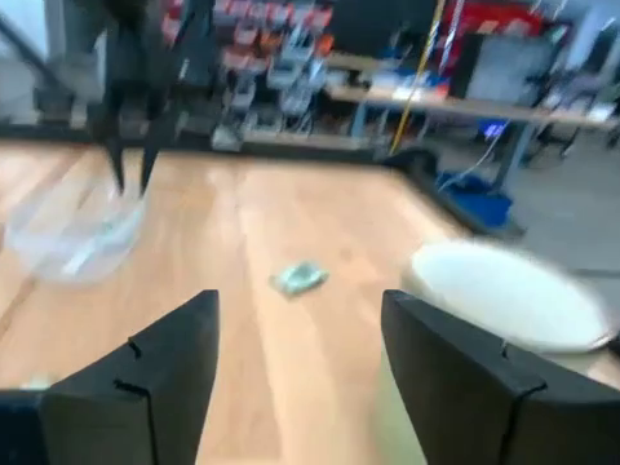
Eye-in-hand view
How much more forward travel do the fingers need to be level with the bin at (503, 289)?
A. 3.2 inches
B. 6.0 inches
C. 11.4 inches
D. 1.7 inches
A.
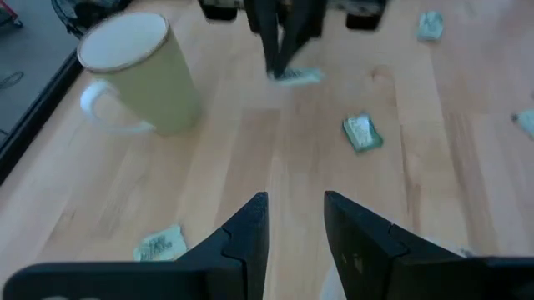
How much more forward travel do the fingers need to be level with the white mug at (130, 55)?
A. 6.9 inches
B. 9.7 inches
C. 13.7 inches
A.
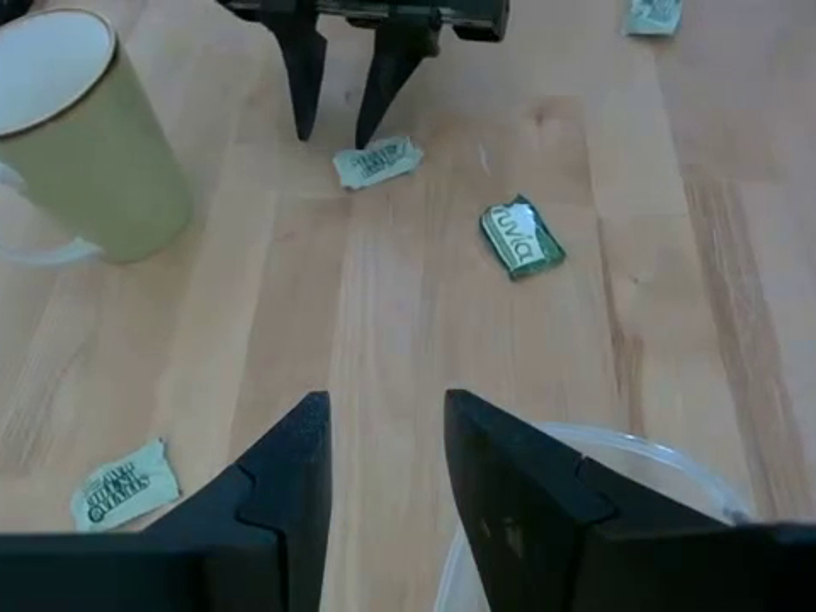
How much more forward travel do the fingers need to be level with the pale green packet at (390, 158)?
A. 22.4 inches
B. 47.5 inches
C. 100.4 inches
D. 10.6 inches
D.
